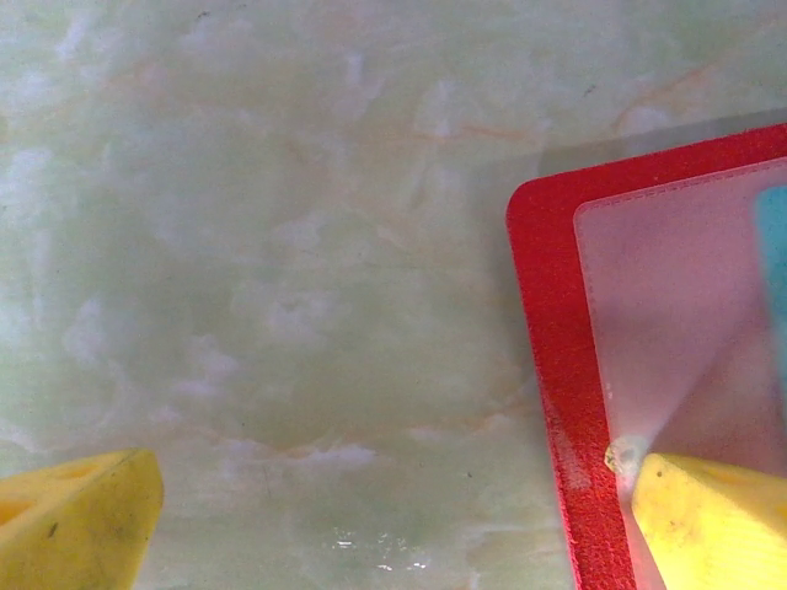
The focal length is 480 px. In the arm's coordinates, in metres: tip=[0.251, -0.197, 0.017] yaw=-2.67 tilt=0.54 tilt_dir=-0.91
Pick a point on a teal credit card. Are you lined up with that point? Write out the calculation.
Teal credit card: pixel (771, 202)
Where the gripper would land: (402, 437)
Error right in the picture ≈ 0.067 m
Error up in the picture ≈ 0.047 m
Picture right, in the arm's axes = (cos(yaw), sin(yaw)) = (cos(-2.67), sin(-2.67)) = (-0.891, -0.454)
Picture up, in the arm's axes = (-sin(yaw), cos(yaw)) = (0.454, -0.891)
Move = error right * picture right + error up * picture up = 0.067 * (-0.891, -0.454) + 0.047 * (0.454, -0.891) = (-0.038, -0.072) m
Target = tip + move = (0.251, -0.197) + (-0.038, -0.072) = (0.213, -0.269) m
Distance to move = sqrt((-0.038)^2 + (-0.072)^2) = 0.081 m
Lined up (within 0.02 m)? 0.081 >= 0.02, so no
